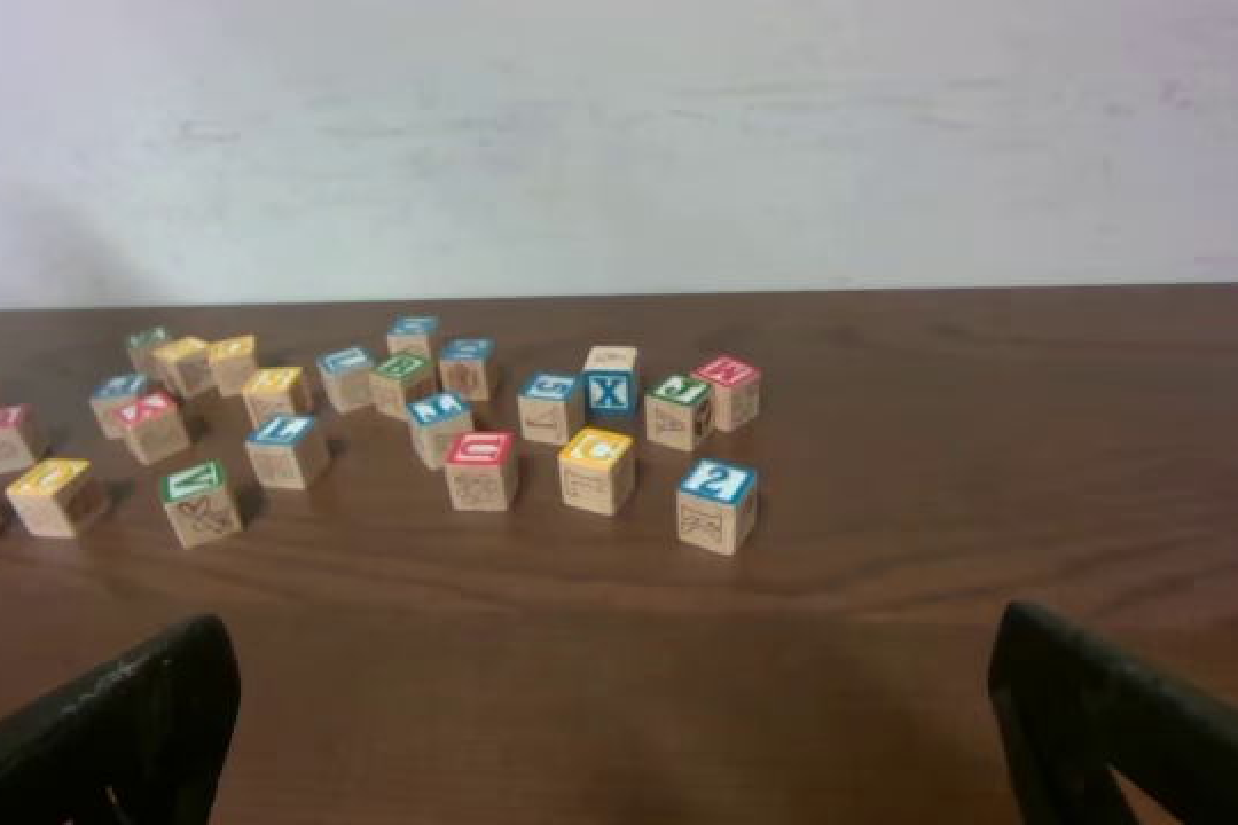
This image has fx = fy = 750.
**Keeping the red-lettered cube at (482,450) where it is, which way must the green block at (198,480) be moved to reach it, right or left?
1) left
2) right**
2

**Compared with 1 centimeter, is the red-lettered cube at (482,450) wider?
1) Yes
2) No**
1

